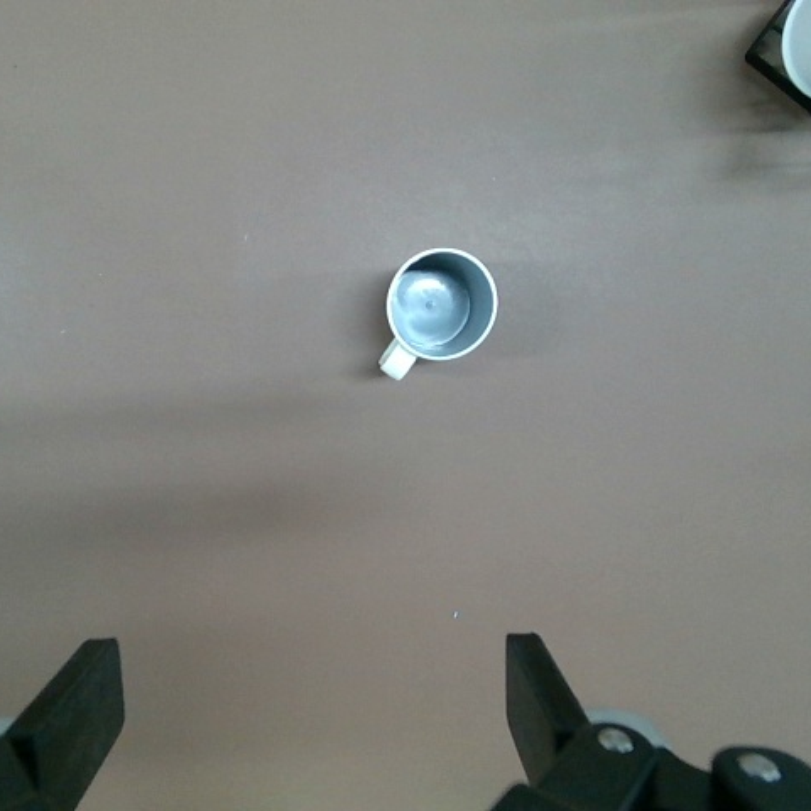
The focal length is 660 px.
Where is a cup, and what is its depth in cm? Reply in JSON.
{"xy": [443, 294], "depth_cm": 58.2}
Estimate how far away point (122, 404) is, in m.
0.608
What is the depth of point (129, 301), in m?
0.595
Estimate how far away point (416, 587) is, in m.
0.630
